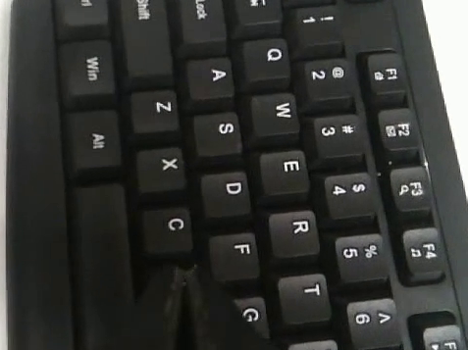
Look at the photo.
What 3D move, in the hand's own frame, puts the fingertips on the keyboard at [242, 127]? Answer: right: 2.0 centimetres, up: 3.8 centimetres, forward: 5.3 centimetres
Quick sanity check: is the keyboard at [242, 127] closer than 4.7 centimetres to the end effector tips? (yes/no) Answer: no
